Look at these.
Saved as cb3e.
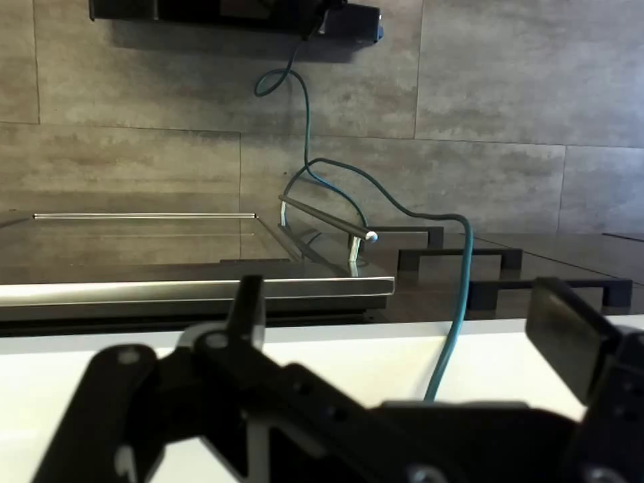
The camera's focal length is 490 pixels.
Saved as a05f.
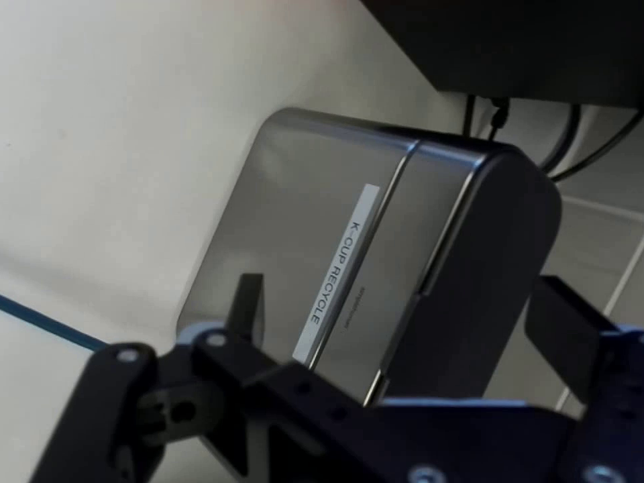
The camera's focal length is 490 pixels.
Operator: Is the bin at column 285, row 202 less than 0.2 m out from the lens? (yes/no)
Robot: No.
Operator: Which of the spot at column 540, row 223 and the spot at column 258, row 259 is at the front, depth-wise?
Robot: The spot at column 540, row 223.
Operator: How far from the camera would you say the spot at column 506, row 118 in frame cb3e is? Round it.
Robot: 1.6 m.
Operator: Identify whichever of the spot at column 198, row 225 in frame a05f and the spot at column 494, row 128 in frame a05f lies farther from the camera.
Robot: The spot at column 494, row 128 in frame a05f.
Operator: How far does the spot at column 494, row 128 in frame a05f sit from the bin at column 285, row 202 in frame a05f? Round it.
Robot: 0.3 m.
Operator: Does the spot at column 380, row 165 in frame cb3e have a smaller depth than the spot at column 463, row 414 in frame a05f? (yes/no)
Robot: No.
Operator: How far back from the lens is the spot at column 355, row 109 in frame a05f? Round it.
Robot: 0.5 m.
